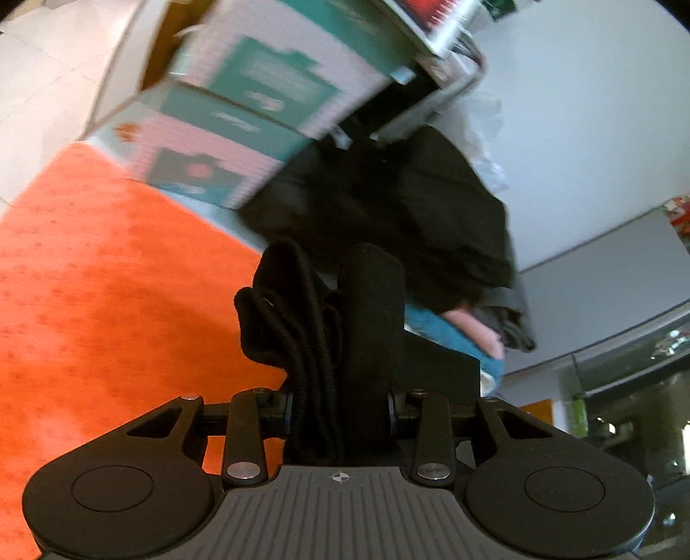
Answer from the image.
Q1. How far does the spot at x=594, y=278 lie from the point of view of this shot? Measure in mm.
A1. 1042 mm

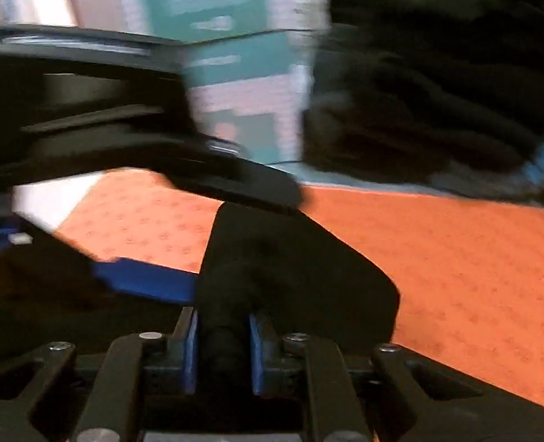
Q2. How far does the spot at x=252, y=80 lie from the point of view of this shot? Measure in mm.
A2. 390 mm

